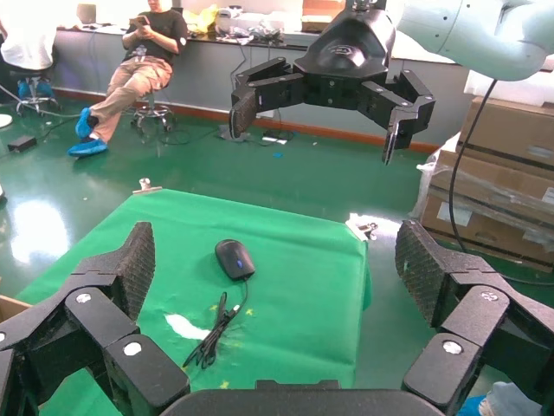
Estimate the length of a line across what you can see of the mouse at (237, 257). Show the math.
True size: about 6.3 cm
Endpoints: (222, 267), (248, 251)
Size in the image = sqrt((248 - 222)^2 + (267 - 251)^2) = 31 px
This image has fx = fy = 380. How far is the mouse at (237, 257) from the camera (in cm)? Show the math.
Distance from the camera = focal length * true size / size in the image = 380 * 6.3 / 31 = 77.2 cm
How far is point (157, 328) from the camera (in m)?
0.636
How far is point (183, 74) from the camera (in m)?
3.236
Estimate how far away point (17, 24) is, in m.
2.918
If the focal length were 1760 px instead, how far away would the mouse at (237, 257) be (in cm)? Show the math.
Distance from the camera = focal length * true size / size in the image = 1760 * 6.3 / 31 = 357.7 cm
